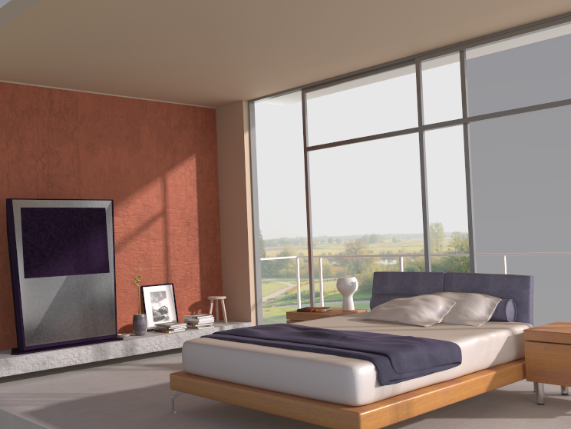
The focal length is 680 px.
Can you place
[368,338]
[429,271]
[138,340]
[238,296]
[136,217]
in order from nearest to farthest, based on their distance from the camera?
[368,338] → [429,271] → [138,340] → [136,217] → [238,296]

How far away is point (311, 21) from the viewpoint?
578cm

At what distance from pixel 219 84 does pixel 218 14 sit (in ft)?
8.10

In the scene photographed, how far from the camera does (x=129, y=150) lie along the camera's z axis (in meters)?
8.35

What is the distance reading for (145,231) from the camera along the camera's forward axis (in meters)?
8.45

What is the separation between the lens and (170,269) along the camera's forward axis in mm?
8677

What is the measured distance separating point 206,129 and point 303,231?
16871 millimetres

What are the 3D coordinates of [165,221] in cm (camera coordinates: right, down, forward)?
(-153, 8, 866)

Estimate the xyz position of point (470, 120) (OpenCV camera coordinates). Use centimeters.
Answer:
(177, -90, 656)

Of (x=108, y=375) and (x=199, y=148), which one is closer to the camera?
(x=108, y=375)

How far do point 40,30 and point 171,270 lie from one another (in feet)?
12.4

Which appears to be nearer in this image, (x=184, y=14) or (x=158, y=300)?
(x=184, y=14)

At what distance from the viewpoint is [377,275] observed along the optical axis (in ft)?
22.5

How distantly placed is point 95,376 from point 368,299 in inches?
776

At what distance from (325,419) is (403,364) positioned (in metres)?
0.60

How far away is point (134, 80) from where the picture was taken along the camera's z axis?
299 inches

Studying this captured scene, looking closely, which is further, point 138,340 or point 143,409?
point 138,340

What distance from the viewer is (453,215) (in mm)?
26259

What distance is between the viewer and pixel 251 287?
8821 millimetres

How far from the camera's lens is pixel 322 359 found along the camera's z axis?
4266mm

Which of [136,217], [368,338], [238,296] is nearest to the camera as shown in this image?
[368,338]

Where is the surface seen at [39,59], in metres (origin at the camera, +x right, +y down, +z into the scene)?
(-2.39, -1.50, 6.59)

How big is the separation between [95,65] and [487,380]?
15.7ft
